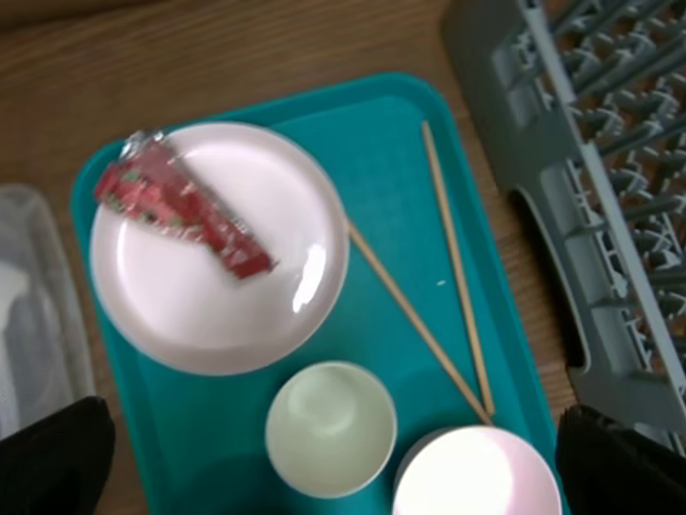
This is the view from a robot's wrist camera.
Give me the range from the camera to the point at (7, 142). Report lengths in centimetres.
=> approx. 35.2 cm
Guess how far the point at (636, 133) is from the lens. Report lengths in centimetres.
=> approx. 32.0 cm
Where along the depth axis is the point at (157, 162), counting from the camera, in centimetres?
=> approx. 32.4 cm
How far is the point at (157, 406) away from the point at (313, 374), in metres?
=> approx. 0.141 m
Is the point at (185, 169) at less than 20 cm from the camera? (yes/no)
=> no
